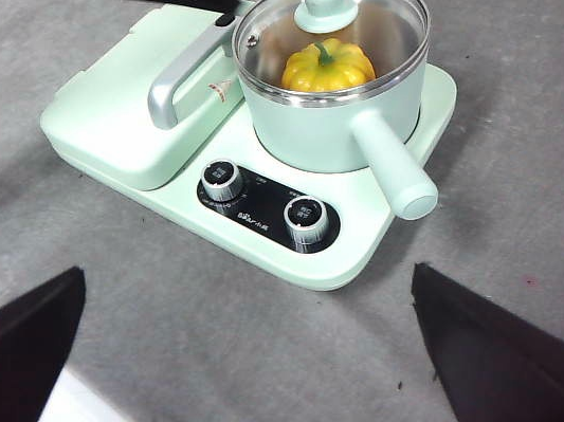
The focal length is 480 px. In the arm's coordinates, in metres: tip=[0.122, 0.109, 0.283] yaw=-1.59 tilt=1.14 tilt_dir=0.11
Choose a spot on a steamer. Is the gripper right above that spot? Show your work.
Steamer: pixel (324, 131)
Going straight down, the gripper lands: below the image
Offset right in the image ≈ 0.020 m
Offset up in the image ≈ 0.207 m
Image right, in the arm's axes = (cos(yaw), sin(yaw)) = (cos(-1.59), sin(-1.59)) = (-0.019, -1.000)
Image up, in the arm's axes = (-sin(yaw), cos(yaw)) = (1.000, -0.019)
Move = offset right · image right + offset up · image up = 0.020 · (-0.019, -1.000) + 0.207 · (1.000, -0.019) = (0.207, -0.024) m
New position = tip + move = (0.122, 0.109) + (0.207, -0.024) = (0.329, 0.085) m
Distance to move = √(0.207² + (-0.024)²) = 0.208 m
Lined up (within 0.02 m)? 0.208 ≥ 0.02, so no
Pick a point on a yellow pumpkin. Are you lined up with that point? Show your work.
Yellow pumpkin: pixel (328, 67)
Going straight down, the gripper lands: below the image
Offset right in the image ≈ 0.032 m
Offset up in the image ≈ 0.284 m
Image right, in the arm's axes = (cos(yaw), sin(yaw)) = (cos(-1.59), sin(-1.59)) = (-0.019, -1.000)
Image up, in the arm's axes = (-sin(yaw), cos(yaw)) = (1.000, -0.019)
Move = offset right · image right + offset up · image up = 0.032 · (-0.019, -1.000) + 0.284 · (1.000, -0.019) = (0.283, -0.037) m
New position = tip + move = (0.122, 0.109) + (0.283, -0.037) = (0.405, 0.072) m
Distance to move = √(0.283² + (-0.037)²) = 0.285 m
Lined up (within 0.02 m)? 0.285 ≥ 0.02, so no
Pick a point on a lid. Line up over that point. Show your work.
Lid: pixel (328, 1)
Going straight down, the gripper lands: below the image
Offset right in the image ≈ 0.039 m
Offset up in the image ≈ 0.264 m
Image right, in the arm's axes = (cos(yaw), sin(yaw)) = (cos(-1.59), sin(-1.59)) = (-0.019, -1.000)
Image up, in the arm's axes = (-sin(yaw), cos(yaw)) = (1.000, -0.019)
Move = offset right · image right + offset up · image up = 0.039 · (-0.019, -1.000) + 0.264 · (1.000, -0.019) = (0.263, -0.044) m
New position = tip + move = (0.122, 0.109) + (0.263, -0.044) = (0.385, 0.065) m
Distance to move = √(0.263² + (-0.044)²) = 0.267 m
Lined up before moving (within 0.02 m)? 0.267 ≥ 0.02, so no
